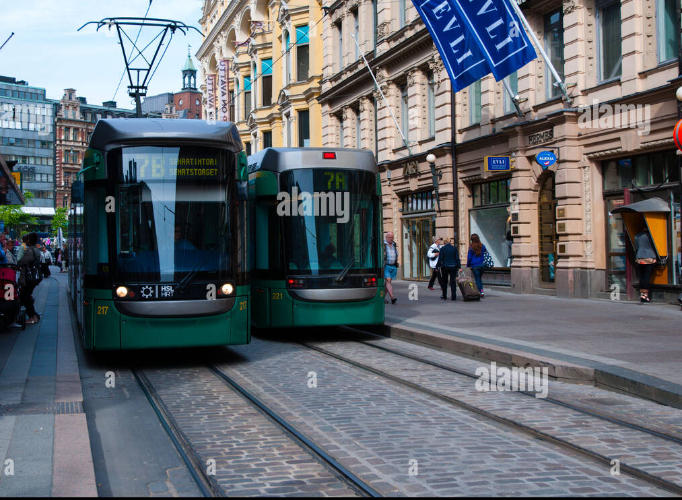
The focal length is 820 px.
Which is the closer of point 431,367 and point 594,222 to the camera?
point 431,367

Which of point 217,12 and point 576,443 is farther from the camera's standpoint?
point 217,12

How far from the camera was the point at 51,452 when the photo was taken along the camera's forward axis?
588cm

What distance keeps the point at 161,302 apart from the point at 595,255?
13.0m

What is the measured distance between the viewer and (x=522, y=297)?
21.6m

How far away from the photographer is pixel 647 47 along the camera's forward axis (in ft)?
59.6

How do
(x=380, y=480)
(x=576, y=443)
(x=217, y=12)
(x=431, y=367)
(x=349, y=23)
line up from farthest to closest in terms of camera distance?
1. (x=217, y=12)
2. (x=349, y=23)
3. (x=431, y=367)
4. (x=576, y=443)
5. (x=380, y=480)

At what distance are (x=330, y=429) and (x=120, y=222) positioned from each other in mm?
4368

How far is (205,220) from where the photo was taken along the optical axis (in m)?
10.3

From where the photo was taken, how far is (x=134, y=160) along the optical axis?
10.2 metres

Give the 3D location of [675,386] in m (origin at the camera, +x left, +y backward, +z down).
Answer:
(-3.43, -8.57, 1.40)

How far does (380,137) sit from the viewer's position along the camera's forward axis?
33.0m

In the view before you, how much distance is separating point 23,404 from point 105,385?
1.76 metres

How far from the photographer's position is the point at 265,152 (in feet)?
45.0

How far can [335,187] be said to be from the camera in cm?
1337

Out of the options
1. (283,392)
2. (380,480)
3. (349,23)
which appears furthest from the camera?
(349,23)

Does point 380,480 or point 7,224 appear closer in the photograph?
point 380,480

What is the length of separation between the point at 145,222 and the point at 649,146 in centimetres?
1207

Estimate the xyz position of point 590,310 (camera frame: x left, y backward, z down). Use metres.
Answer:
(-5.15, -17.19, 1.24)

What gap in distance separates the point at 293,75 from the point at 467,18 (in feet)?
77.2

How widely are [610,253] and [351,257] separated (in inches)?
346

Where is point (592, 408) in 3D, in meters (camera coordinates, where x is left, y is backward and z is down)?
(-2.52, -8.34, 1.58)

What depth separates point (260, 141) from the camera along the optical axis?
49.8 m
